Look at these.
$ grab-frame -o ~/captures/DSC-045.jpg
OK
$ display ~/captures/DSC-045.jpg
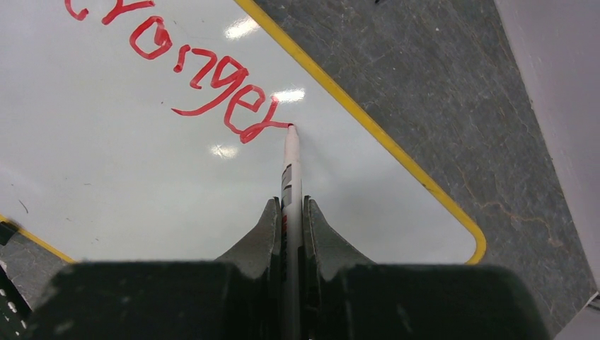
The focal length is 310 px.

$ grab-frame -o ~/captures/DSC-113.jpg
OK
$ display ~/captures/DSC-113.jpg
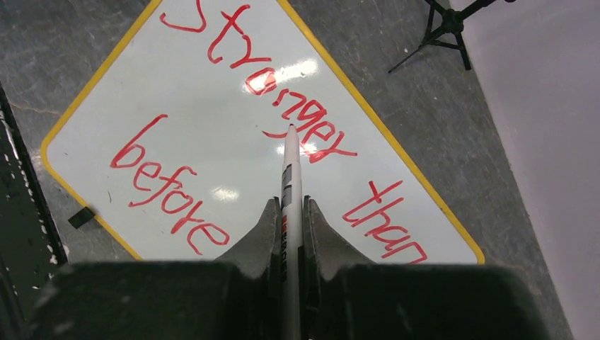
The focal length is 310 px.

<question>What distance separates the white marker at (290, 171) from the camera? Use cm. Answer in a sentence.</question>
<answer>From the lens, the white marker at (290, 171) is about 15.2 centimetres away.</answer>
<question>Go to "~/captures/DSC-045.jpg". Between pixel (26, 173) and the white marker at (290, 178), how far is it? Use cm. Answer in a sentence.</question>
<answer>The distance from the white marker at (290, 178) to pixel (26, 173) is 22.5 centimetres.</answer>
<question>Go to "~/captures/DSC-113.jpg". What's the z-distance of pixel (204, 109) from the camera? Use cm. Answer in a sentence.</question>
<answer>Along the camera's viewing axis, pixel (204, 109) is 25.5 centimetres out.</answer>
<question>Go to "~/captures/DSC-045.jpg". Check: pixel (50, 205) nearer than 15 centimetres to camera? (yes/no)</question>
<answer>No.</answer>
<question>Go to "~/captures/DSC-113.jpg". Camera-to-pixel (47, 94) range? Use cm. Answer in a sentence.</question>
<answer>Pixel (47, 94) is at a depth of 33.2 centimetres.</answer>
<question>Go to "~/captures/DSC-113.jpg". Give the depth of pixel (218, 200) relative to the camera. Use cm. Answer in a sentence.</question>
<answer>Pixel (218, 200) is at a depth of 28.1 centimetres.</answer>
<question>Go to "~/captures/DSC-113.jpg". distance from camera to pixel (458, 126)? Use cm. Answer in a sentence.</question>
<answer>From where the picture was taken, pixel (458, 126) is about 54.9 centimetres away.</answer>
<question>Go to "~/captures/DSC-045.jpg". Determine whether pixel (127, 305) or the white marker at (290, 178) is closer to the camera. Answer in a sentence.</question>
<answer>Checking pixel (127, 305) against the white marker at (290, 178), the one with less depth is pixel (127, 305).</answer>
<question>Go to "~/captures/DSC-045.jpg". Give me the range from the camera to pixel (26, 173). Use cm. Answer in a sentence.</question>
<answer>From the lens, pixel (26, 173) is about 23.4 centimetres away.</answer>
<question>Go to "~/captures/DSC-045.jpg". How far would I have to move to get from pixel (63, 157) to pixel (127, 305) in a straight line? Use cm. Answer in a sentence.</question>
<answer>distance from pixel (63, 157) to pixel (127, 305) is roughly 24.5 centimetres</answer>
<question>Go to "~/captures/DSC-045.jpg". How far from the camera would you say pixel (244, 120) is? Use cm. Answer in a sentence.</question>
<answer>The camera sees pixel (244, 120) at a depth of 18.4 centimetres.</answer>
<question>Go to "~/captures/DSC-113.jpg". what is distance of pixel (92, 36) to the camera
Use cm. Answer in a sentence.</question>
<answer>From where the picture was taken, pixel (92, 36) is about 35.5 centimetres away.</answer>
